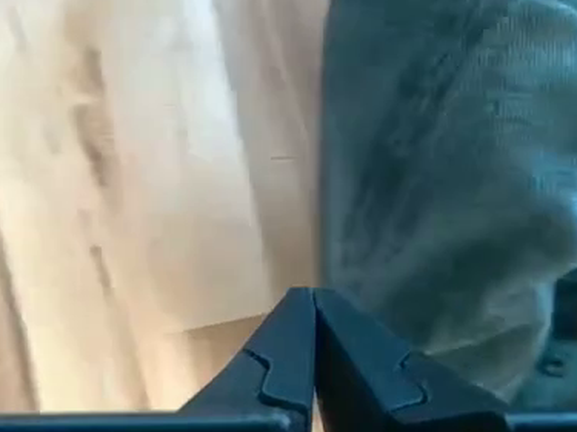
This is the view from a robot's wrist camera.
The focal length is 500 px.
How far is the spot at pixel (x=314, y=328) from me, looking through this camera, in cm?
About 8.4 centimetres.
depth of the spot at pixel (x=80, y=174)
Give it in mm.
About 173 millimetres.
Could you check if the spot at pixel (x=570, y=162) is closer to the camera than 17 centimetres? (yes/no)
Yes.
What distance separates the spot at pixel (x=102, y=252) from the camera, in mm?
172 millimetres.
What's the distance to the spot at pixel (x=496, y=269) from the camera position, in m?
The camera is 0.130 metres from the spot at pixel (x=496, y=269).
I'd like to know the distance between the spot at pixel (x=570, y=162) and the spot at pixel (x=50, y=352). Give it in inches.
~6.7 inches
